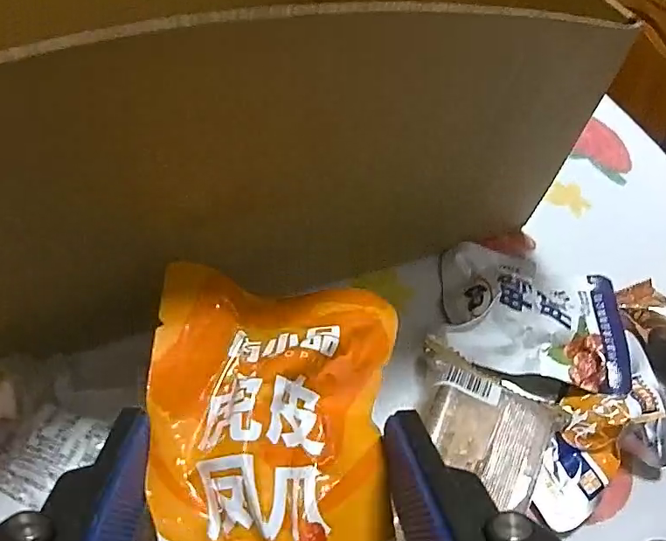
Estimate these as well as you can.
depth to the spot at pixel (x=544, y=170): 0.218 m.
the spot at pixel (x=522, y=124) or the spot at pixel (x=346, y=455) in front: The spot at pixel (x=346, y=455).
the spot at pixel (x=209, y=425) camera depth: 0.118 m.
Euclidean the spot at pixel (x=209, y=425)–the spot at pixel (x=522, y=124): 0.145 m.
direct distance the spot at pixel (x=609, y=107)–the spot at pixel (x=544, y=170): 0.217 m.
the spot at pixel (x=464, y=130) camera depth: 0.169 m.
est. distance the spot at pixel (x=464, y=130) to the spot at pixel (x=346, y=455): 0.109 m.
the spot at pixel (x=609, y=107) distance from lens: 0.370 m.
